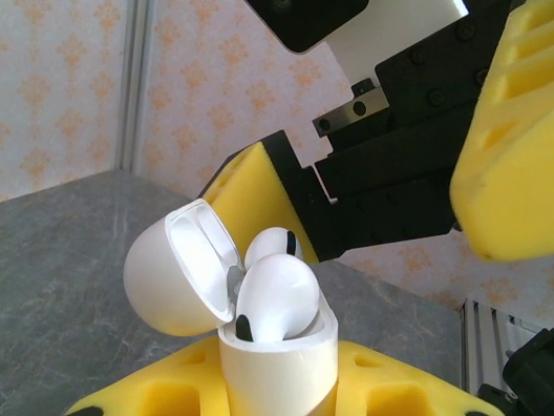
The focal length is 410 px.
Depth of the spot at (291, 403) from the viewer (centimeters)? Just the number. 6.4
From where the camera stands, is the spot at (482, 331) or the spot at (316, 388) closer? spot at (316, 388)
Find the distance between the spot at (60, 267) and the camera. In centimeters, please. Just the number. 52.8
